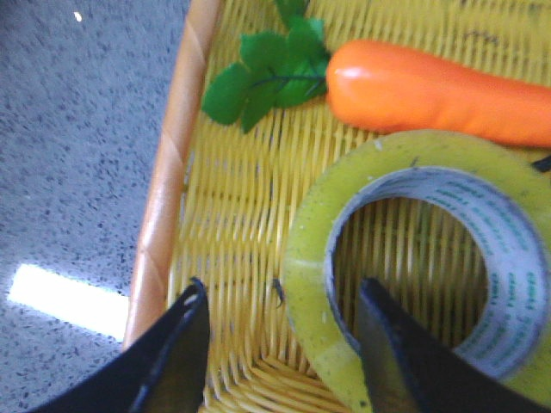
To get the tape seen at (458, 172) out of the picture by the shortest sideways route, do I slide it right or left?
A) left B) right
B)
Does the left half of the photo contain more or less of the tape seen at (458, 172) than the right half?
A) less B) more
A)
